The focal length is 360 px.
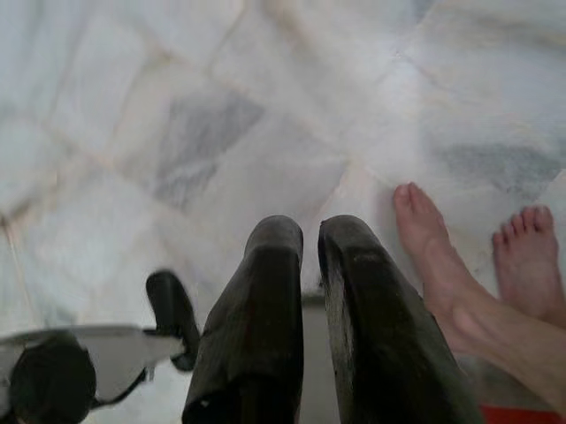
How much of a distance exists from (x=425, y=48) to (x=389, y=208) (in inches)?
11.40

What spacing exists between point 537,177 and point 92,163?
2.738 ft

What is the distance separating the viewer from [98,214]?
28.32 inches

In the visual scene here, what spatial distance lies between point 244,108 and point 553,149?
54.7cm

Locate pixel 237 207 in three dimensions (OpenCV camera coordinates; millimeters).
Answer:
(-90, 12, 681)

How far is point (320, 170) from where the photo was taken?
0.66m

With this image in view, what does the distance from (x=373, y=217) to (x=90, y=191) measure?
0.56 m

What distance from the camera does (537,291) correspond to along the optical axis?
0.57 metres

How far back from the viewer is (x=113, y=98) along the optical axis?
0.71 m

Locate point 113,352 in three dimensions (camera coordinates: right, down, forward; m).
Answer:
(-0.208, 0.186, 0.429)

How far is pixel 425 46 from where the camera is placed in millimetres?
632

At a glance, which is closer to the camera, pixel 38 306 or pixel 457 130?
pixel 457 130

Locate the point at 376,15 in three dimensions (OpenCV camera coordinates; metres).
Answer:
(0.165, -0.332, 0.641)

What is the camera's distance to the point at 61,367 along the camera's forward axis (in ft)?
1.17

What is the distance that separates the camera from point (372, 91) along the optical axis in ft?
2.12

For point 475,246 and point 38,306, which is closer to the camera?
point 475,246

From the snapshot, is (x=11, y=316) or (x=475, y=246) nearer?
(x=475, y=246)

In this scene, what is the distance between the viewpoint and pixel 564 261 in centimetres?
61.2

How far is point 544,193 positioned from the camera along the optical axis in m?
0.61

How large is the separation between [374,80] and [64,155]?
63.4 centimetres

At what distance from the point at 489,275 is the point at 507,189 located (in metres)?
0.15
